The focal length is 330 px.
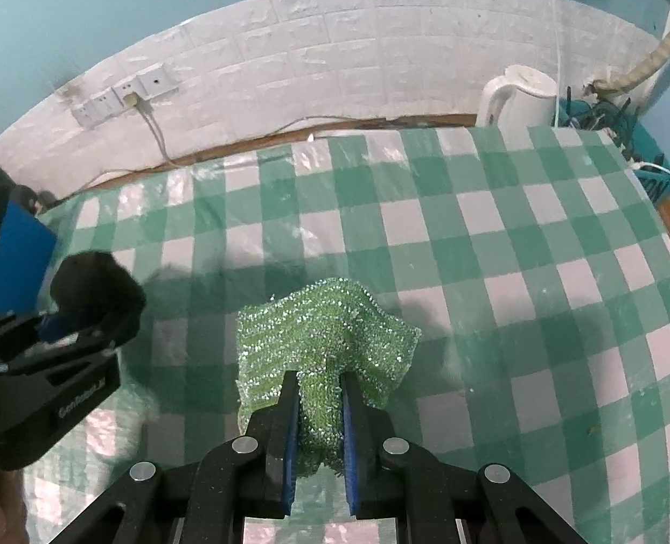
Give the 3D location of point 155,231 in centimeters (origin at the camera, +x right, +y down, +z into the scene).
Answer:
(-15.5, -3.8, 25.9)

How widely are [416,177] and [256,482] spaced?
233 mm

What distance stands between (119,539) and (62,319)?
0.585ft

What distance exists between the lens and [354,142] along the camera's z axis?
25.6 centimetres

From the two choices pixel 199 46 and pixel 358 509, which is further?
pixel 199 46

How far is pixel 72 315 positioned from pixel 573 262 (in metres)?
0.34

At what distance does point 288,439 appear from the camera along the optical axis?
8.0 cm

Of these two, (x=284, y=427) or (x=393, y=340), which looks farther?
(x=393, y=340)

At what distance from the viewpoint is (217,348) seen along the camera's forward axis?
21.2 centimetres

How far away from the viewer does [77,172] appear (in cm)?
83.7

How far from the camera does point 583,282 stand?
0.19 meters

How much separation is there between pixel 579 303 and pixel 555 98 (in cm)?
54.0

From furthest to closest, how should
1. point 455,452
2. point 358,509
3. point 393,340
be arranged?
point 455,452
point 393,340
point 358,509

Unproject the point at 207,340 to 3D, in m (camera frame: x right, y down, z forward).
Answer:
(-0.088, 0.047, 0.215)

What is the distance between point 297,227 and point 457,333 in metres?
0.14

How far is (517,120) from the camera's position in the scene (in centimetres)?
55.7

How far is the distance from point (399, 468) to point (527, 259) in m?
0.20

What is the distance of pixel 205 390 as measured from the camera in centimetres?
19.8

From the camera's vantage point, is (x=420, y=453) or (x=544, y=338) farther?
(x=544, y=338)

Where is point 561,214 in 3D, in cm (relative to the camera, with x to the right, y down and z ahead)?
(18.0, -4.9, 21.9)

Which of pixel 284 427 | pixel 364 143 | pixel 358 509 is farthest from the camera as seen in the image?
pixel 364 143

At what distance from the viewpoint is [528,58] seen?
581mm

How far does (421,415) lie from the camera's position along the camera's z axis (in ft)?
0.58
